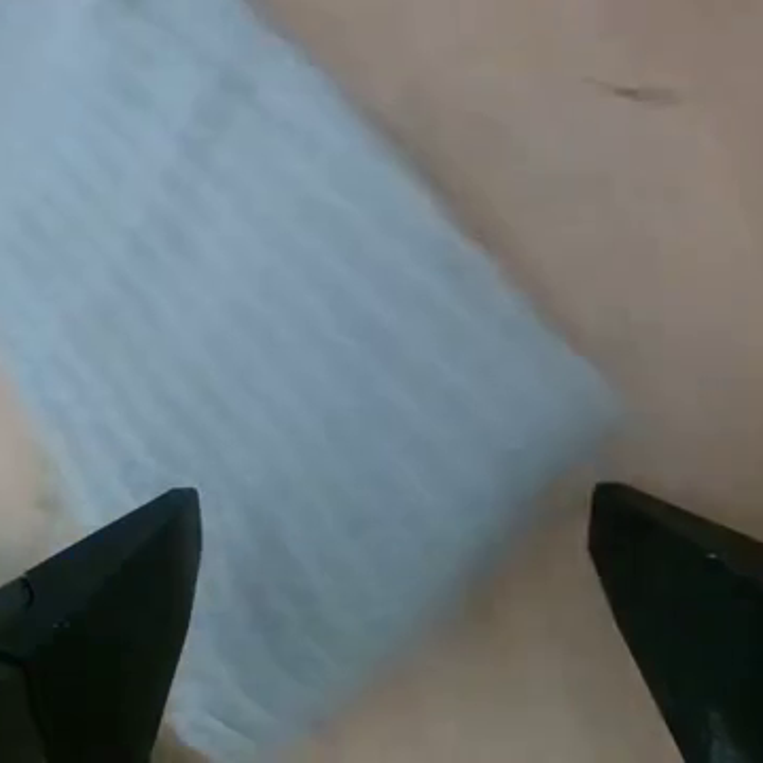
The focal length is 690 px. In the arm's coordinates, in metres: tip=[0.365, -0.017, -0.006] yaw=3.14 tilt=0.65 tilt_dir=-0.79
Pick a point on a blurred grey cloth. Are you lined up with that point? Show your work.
Blurred grey cloth: at (219, 363)
Where the gripper would land if lowered straight down: (419, 502)
Gap right in the image ≈ -0.043 m
Gap up in the image ≈ 0.027 m
Image right, in the arm's axes = (cos(yaw), sin(yaw)) = (cos(3.14), sin(3.14)) = (-1.000, 0.002)
Image up, in the arm's axes = (-sin(yaw), cos(yaw)) = (-0.002, -1.000)
Move = gap right · image right + gap up · image up = -0.043 · (-1.000, 0.002) + 0.027 · (-0.002, -1.000) = (0.043, -0.027) m
Target = tip + move = (0.365, -0.017) + (0.043, -0.027) = (0.408, -0.044) m
Length of the move = √(0.043² + (-0.027)²) = 0.051 m
Lined up (within 0.02 m)? 0.051 ≥ 0.02, so no
